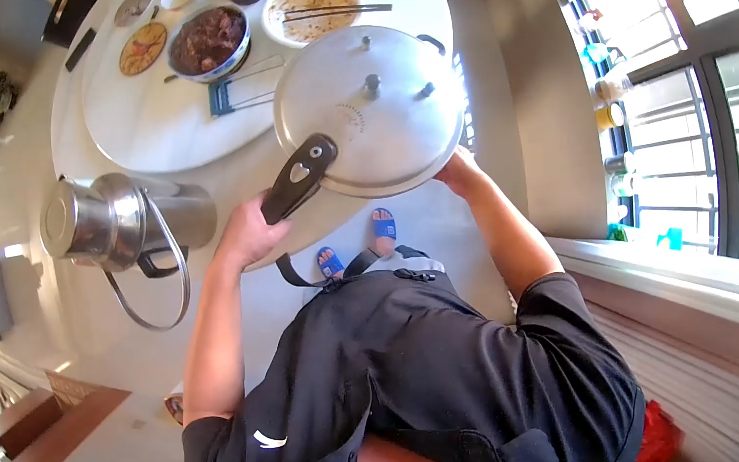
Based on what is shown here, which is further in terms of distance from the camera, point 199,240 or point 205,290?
point 199,240

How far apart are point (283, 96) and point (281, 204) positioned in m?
0.16

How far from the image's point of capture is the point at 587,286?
750 mm

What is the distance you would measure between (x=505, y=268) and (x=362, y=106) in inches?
12.58

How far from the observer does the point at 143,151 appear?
22.43 inches

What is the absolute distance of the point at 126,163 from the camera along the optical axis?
1.892ft

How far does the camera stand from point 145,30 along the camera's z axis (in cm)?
50.4

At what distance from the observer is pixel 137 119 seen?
0.56m

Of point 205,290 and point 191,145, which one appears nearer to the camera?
point 205,290

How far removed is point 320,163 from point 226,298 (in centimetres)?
21.9

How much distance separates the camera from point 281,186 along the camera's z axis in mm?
406

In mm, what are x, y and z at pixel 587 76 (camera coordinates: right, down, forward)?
(862, -610, 844)

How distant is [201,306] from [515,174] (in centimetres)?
162.2

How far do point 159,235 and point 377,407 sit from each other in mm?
386

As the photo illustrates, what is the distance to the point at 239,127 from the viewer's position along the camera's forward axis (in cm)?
57.9

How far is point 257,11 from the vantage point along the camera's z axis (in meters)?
0.55

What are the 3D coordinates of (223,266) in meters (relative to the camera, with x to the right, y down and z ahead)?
(-0.188, 0.046, 0.357)

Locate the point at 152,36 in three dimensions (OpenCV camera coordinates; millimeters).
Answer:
(-566, -510, 514)

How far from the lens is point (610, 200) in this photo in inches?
34.04

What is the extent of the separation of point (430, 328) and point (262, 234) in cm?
24.5
